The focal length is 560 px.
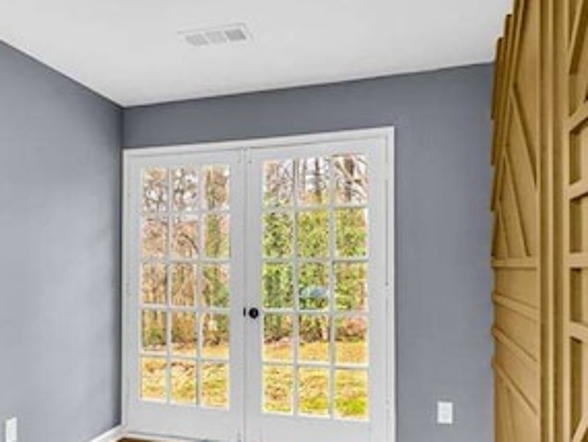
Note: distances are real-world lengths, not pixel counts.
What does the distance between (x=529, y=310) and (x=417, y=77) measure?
193 cm

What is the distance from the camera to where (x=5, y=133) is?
116 inches

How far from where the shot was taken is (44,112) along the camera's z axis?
330 centimetres

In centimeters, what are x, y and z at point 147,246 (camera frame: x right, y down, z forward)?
(-113, 20, 415)

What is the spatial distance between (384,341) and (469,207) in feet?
3.21

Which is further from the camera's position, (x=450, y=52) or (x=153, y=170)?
(x=153, y=170)

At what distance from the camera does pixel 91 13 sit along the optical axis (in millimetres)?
2717

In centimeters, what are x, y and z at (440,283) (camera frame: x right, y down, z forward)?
(87, 40, 367)

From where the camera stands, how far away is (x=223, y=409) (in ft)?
12.9

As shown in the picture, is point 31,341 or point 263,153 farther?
point 263,153

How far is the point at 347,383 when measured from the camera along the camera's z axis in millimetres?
3747

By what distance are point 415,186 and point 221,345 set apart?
66.7 inches

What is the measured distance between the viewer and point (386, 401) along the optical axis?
367 cm

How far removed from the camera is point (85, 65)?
11.1 ft

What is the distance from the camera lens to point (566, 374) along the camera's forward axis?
5.92 ft

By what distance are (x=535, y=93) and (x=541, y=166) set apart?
37cm

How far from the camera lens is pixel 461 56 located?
141 inches

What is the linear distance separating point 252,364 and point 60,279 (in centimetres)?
143

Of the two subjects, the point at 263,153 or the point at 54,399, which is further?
the point at 263,153

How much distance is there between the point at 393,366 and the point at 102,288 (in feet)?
6.74

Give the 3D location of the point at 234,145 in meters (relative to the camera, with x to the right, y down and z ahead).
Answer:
(-0.46, -0.53, 4.03)
